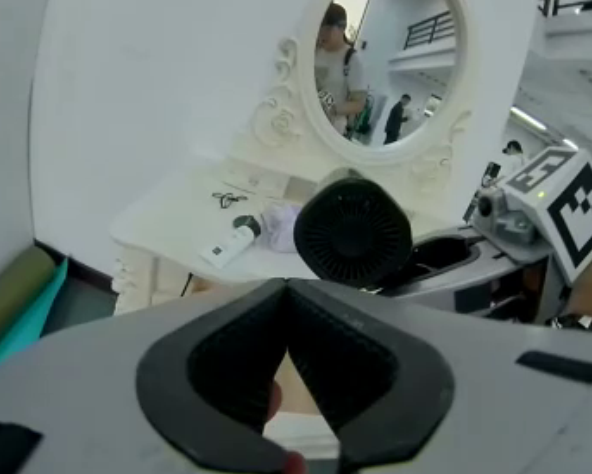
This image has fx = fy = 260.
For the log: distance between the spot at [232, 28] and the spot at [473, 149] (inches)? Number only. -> 33.9
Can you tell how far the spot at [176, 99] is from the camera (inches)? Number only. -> 25.6
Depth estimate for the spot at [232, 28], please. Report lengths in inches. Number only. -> 21.5
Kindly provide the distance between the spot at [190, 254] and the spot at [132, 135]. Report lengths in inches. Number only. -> 22.7
